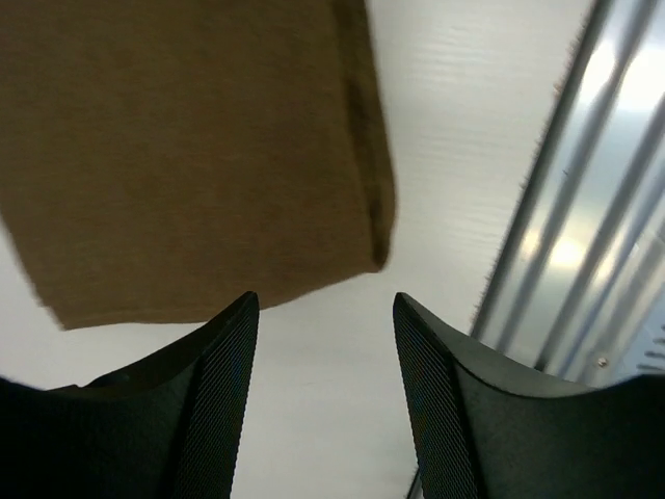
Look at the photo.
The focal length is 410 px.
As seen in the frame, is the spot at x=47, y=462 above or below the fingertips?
below
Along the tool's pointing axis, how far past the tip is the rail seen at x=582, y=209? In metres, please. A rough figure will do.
0.08 m
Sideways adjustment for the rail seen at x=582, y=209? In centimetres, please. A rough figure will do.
right by 15 cm
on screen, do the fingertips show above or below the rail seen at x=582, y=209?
below
